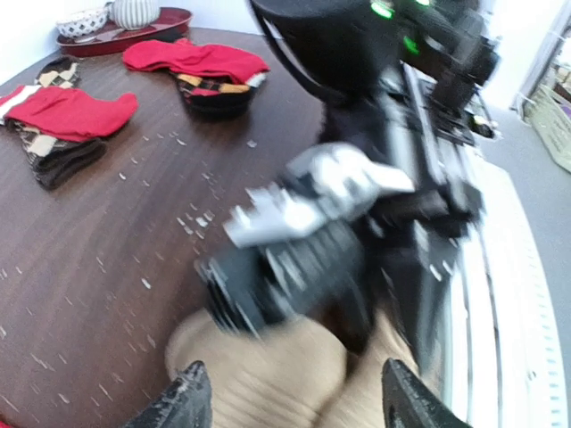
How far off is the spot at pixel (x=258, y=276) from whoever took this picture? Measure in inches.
3.3 inches
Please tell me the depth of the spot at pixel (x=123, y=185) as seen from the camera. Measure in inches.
8.8 inches
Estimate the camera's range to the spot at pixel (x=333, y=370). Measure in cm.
14.9 centimeters
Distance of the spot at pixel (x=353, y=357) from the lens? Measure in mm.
160 millimeters
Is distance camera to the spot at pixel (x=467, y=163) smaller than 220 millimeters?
No
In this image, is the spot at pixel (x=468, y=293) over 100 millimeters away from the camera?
Yes
